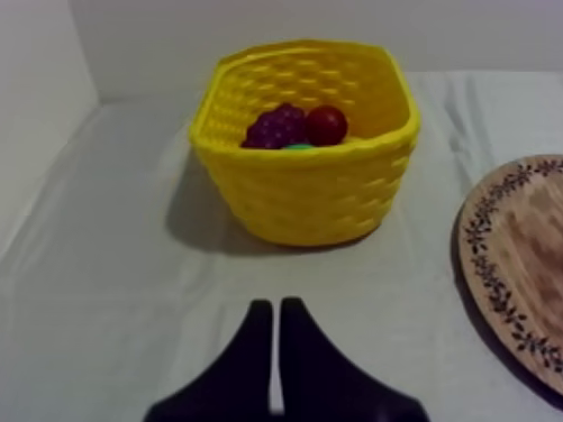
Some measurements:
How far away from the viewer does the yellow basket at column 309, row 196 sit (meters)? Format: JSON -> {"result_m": 0.348}
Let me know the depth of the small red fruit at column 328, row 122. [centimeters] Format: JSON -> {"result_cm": 46.5}
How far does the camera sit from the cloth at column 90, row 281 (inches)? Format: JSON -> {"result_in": 15.7}
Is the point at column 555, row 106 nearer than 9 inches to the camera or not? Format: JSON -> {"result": false}
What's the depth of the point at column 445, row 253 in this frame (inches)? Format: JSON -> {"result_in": 14.1}
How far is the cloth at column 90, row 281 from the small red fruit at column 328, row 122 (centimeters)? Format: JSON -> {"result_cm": 29.9}
